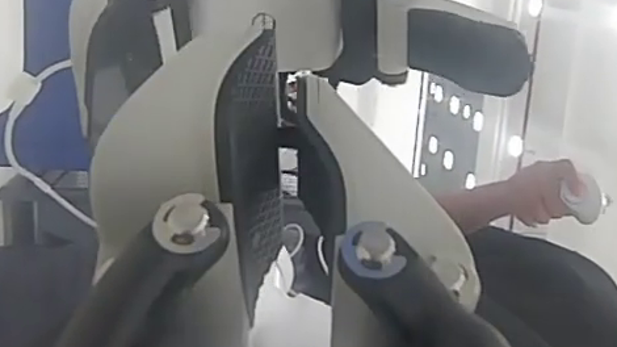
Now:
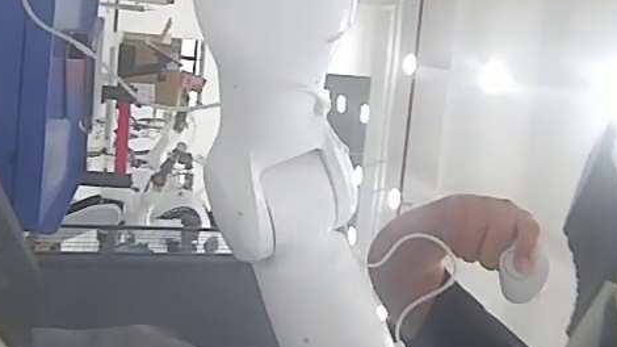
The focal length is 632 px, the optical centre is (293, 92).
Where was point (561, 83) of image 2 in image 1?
out of view
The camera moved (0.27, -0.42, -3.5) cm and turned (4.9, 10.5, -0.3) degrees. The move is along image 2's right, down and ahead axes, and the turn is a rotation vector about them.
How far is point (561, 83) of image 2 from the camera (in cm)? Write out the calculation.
In image 1: out of view, so can't triangulate
Estimated depth ≈ 605.7 cm
